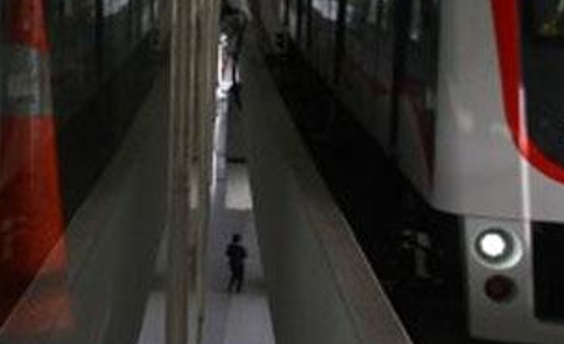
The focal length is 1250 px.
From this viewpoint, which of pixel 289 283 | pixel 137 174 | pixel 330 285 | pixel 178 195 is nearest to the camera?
pixel 178 195

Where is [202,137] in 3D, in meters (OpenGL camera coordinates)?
(-0.24, 0.10, -3.72)

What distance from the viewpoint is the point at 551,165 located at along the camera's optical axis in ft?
18.0

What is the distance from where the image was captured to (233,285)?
587 inches

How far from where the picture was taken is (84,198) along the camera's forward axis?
3.63 meters

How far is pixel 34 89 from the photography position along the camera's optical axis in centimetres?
273

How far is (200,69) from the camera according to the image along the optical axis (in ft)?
10.7

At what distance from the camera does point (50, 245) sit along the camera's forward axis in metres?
2.85

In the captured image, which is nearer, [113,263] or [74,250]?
[74,250]

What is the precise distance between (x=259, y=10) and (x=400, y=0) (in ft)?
61.6

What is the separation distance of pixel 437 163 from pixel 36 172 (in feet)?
10.2

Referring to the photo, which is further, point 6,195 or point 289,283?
point 289,283

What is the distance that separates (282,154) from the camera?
8.41 meters

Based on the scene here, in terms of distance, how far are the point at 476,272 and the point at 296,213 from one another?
1.73m

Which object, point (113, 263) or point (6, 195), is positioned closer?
point (6, 195)

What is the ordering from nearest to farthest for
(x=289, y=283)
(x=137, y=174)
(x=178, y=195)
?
(x=178, y=195) < (x=137, y=174) < (x=289, y=283)

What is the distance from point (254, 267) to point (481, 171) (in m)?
12.0

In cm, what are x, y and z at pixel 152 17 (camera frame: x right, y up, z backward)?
(-67, 80, -645)

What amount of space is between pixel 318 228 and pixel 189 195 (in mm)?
3758

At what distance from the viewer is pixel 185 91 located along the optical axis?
2380mm

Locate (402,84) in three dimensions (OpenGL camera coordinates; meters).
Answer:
(0.63, 0.46, -6.55)

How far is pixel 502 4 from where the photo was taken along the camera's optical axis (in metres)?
5.59

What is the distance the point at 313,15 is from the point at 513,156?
23.6ft
